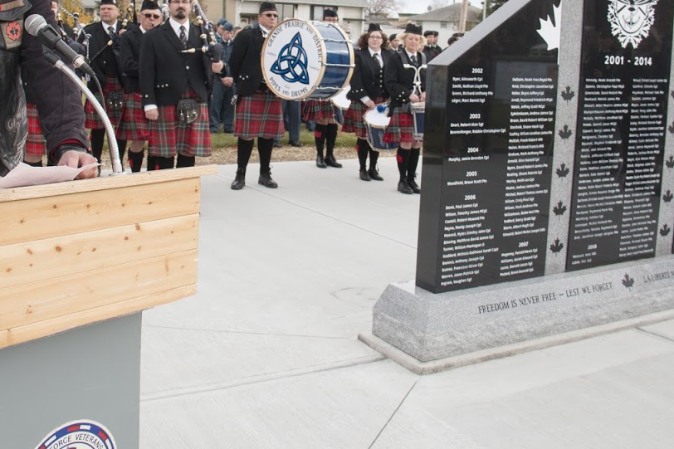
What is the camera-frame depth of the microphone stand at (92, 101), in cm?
186.3
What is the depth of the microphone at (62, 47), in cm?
196.3
